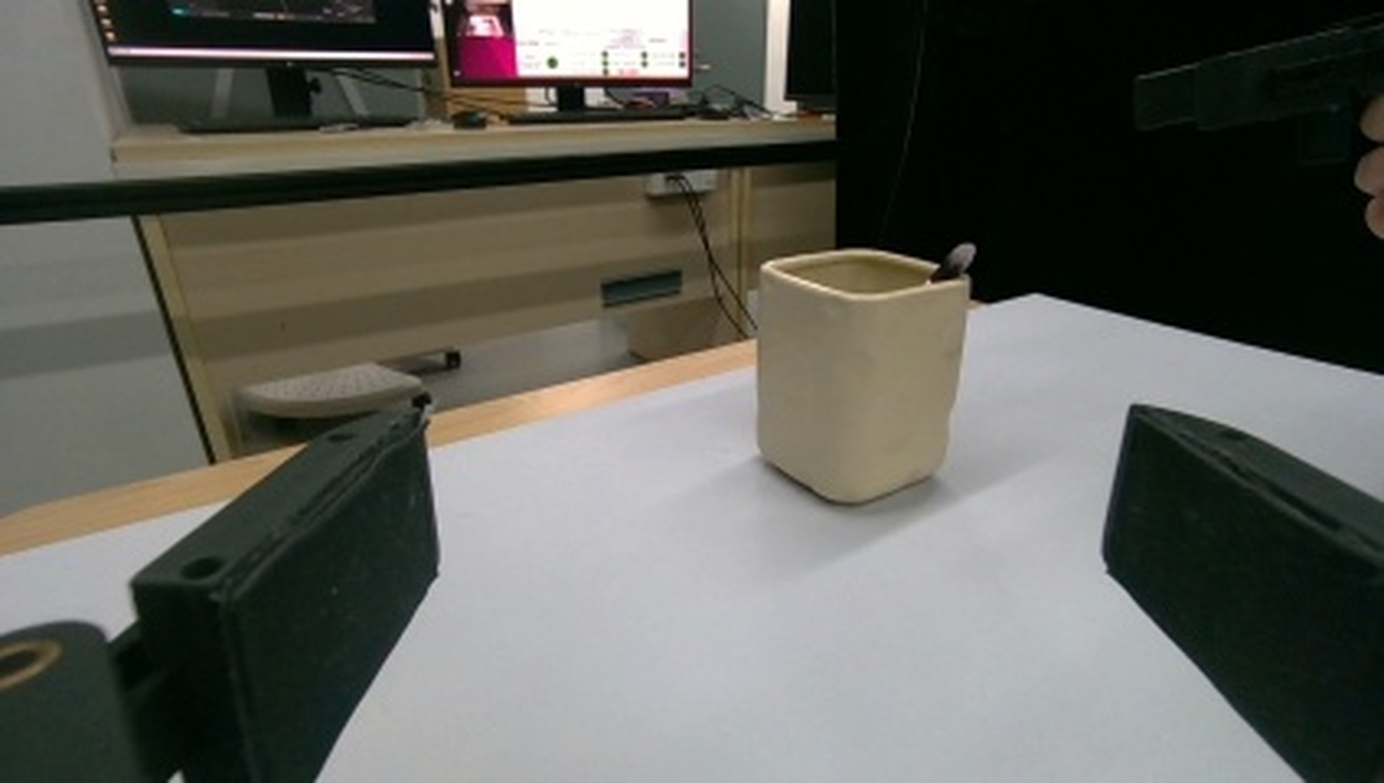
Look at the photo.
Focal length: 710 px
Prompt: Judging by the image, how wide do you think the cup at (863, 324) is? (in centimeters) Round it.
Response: Approx. 10 centimeters.

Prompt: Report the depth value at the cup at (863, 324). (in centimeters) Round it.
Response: Approx. 30 centimeters.

